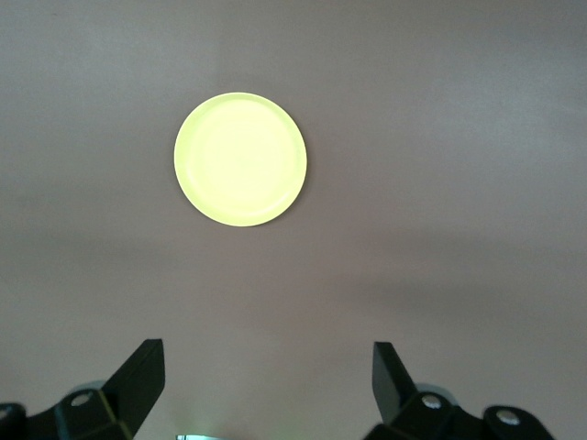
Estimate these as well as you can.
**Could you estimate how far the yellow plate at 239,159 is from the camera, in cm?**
50.9 centimetres

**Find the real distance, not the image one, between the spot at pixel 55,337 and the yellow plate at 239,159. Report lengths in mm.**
432 millimetres

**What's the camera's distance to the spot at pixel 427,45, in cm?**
47.5 centimetres

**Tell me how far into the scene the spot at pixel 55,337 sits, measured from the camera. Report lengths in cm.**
58.3 centimetres

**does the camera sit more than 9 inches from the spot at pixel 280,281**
yes

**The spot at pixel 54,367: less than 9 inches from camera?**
no

